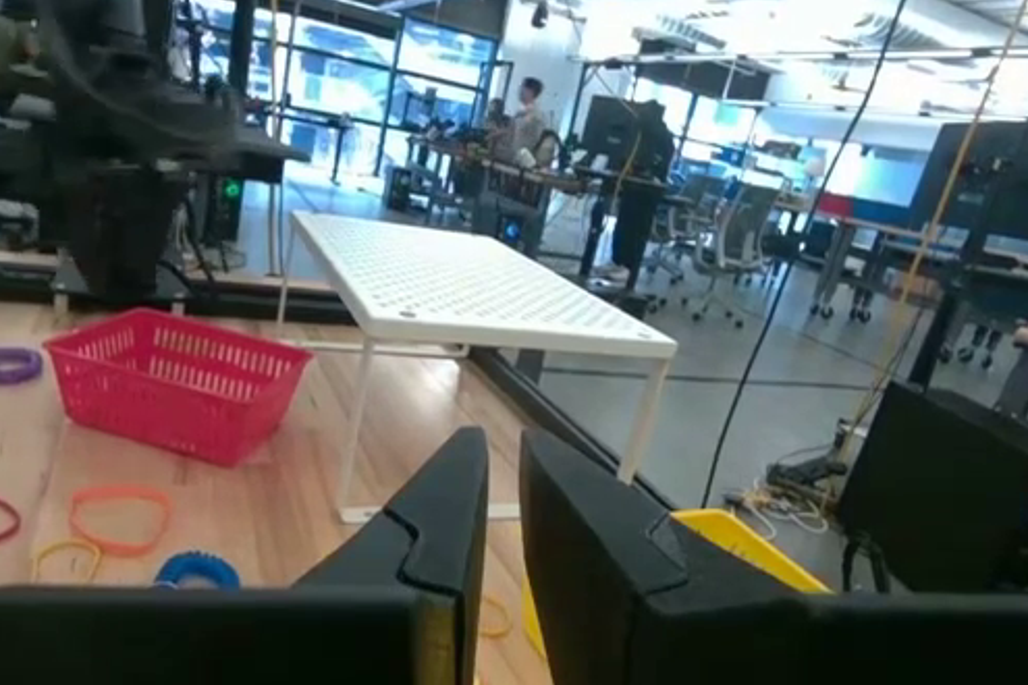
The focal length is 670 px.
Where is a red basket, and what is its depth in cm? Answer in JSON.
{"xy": [212, 407], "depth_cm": 43.8}
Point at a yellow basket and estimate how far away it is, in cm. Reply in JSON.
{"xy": [729, 528], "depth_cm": 39.6}
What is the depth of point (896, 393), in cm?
228.0
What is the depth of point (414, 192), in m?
4.016
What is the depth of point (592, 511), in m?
0.074
